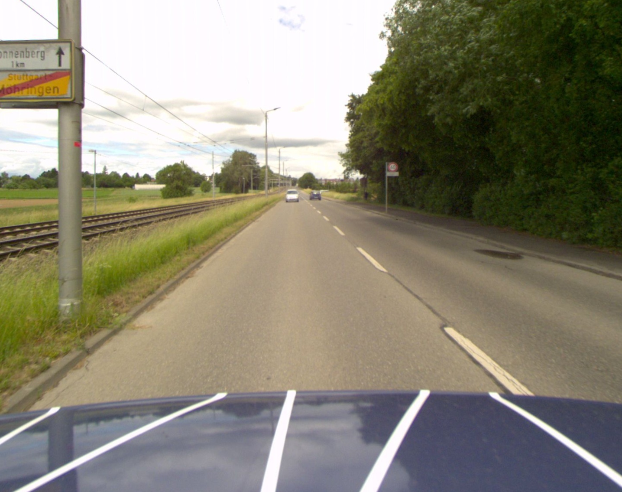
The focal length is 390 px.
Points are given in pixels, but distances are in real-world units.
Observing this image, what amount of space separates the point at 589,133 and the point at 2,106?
497 inches

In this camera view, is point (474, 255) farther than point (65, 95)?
Yes

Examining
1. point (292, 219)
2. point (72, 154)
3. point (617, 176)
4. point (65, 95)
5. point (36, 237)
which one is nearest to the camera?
point (65, 95)

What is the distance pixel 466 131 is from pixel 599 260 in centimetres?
663

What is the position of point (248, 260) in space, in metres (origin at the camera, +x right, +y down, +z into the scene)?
(-1.55, 0.32, 9.59)

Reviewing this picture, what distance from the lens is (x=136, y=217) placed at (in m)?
24.2

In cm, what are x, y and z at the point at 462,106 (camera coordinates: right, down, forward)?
(526, -489, 1354)

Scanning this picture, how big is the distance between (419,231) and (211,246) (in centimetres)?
829

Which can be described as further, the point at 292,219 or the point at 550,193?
the point at 292,219

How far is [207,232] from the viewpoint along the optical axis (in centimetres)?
1151

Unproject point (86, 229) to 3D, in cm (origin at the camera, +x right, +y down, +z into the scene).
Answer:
(-912, -66, 1554)

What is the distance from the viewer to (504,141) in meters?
14.1

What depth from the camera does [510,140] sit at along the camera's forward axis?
1357 cm

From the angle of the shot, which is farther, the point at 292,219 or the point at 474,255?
the point at 292,219

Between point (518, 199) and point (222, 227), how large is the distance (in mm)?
10317

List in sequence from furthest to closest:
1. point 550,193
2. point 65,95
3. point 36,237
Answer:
point 36,237
point 550,193
point 65,95

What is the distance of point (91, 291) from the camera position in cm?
489

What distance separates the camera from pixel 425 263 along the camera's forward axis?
9.02 m

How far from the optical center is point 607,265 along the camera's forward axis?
880 centimetres

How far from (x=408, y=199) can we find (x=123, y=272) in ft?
103

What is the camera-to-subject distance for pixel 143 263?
695 cm

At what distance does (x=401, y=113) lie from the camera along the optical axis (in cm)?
1543

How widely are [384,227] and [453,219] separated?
670 centimetres
